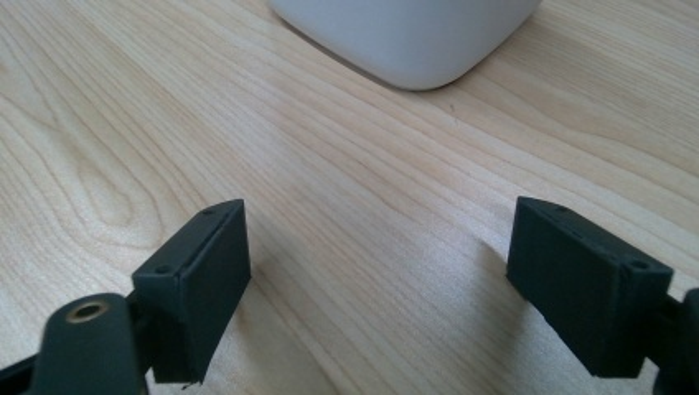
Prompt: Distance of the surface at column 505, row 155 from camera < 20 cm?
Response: Yes.

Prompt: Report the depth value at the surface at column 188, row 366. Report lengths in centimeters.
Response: Roughly 6.3 cm.

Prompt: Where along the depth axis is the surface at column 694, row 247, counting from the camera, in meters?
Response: Roughly 0.107 m.

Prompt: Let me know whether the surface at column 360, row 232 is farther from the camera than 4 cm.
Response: Yes.

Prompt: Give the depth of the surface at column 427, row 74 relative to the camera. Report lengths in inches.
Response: Roughly 5.0 in.

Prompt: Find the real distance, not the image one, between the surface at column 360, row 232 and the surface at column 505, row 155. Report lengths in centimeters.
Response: Roughly 5.8 cm.

